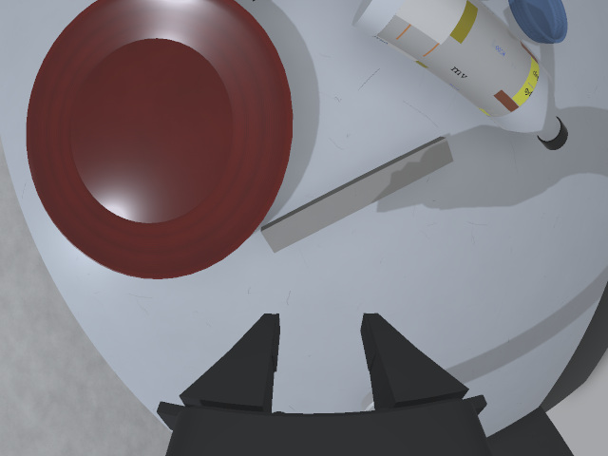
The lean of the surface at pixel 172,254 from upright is 64°.
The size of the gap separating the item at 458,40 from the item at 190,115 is 2.0 inches.
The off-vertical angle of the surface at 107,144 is 90°.
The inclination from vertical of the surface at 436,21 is 60°.
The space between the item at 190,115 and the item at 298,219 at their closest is 0.6 inches.
